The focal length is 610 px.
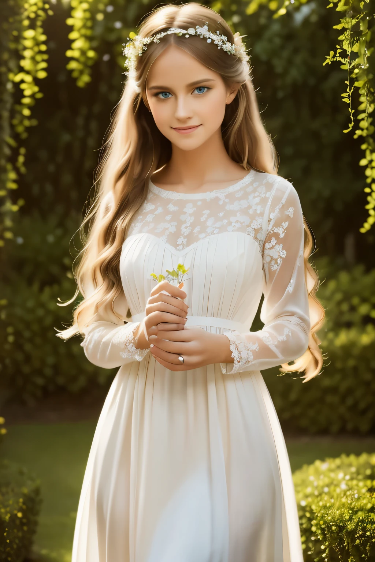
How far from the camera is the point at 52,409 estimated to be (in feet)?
21.4

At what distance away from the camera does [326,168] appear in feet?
19.9

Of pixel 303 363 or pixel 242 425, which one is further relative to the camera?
pixel 303 363

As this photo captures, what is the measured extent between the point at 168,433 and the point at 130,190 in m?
0.94

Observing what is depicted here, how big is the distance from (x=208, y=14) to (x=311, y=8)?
3748 mm

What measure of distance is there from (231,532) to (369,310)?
159 inches

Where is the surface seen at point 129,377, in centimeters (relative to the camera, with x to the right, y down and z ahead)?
(-20, 34, 214)

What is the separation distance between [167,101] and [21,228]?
4.78 metres

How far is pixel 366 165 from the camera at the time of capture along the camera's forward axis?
20.6 feet

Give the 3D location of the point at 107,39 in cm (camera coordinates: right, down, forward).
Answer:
(-72, -216, 548)

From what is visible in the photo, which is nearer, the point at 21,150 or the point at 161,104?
the point at 161,104

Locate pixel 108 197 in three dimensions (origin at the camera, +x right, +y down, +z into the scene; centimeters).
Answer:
(-32, -34, 246)

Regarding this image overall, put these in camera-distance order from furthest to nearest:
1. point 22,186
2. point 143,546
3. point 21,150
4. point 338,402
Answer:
point 22,186, point 338,402, point 21,150, point 143,546

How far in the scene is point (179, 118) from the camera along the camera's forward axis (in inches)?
80.6

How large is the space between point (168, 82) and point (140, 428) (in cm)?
116

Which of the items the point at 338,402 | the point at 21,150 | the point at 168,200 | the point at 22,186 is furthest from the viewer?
the point at 22,186

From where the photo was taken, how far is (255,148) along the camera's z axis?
2.34 meters

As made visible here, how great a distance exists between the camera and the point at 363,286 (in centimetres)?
566

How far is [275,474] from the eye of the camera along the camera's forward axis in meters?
2.01

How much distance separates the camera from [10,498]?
150 inches

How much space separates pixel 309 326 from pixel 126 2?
410 centimetres

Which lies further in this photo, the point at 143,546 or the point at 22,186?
the point at 22,186

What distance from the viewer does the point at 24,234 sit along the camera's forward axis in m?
6.53
